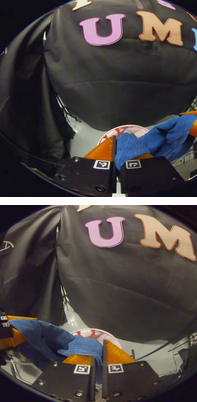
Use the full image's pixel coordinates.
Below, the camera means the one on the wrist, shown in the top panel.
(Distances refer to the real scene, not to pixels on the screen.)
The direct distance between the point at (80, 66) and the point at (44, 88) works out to 13 inches.
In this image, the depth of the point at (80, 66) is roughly 22 inches.
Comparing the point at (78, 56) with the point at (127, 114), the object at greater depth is the point at (127, 114).
